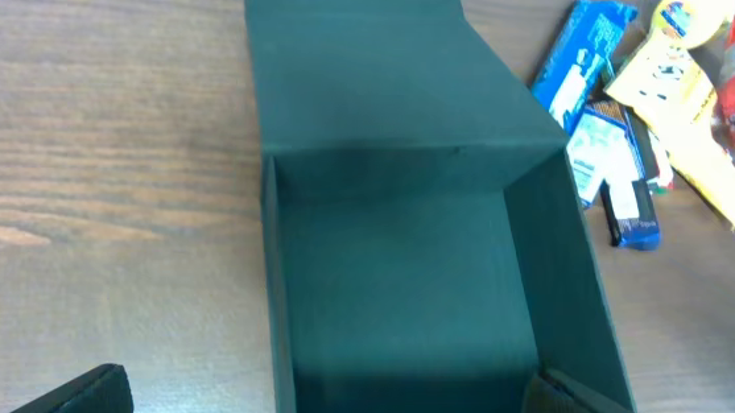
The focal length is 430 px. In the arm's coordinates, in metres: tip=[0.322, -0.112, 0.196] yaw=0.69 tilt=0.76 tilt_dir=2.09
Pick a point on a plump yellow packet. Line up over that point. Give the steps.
Plump yellow packet: at (661, 85)
Going straight down, the gripper lands at: (270, 373)
Offset right in the image ≈ 0.318 m
Offset up in the image ≈ 0.238 m
Image right, in the arm's axes = (cos(yaw), sin(yaw)) = (cos(0.69), sin(0.69)) = (0.771, 0.637)
Image up, in the arm's axes = (-sin(yaw), cos(yaw)) = (-0.637, 0.771)
Move = offset right × image right + offset up × image up = 0.318 × (0.771, 0.637) + 0.238 × (-0.637, 0.771) = (0.094, 0.386) m
Target = tip + move = (0.322, -0.112) + (0.094, 0.386) = (0.416, 0.274) m
Distance to move = √(0.094² + 0.386²) = 0.397 m
Already lined up (within 0.02 m)? 0.397 ≥ 0.02, so no
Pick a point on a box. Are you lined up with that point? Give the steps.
Box: at (436, 294)
Going straight down, the gripper lands at: (270, 373)
Offset right in the image ≈ 0.121 m
Offset up in the image ≈ 0.057 m
Image right, in the arm's axes = (cos(yaw), sin(yaw)) = (cos(0.69), sin(0.69)) = (0.771, 0.637)
Image up, in the arm's axes = (-sin(yaw), cos(yaw)) = (-0.637, 0.771)
Move = offset right × image right + offset up × image up = 0.121 × (0.771, 0.637) + 0.057 × (-0.637, 0.771) = (0.057, 0.121) m
Target = tip + move = (0.322, -0.112) + (0.057, 0.121) = (0.379, 0.009) m
Distance to move = √(0.057² + 0.121²) = 0.134 m
Lined up (within 0.02 m)? 0.134 ≥ 0.02, so no
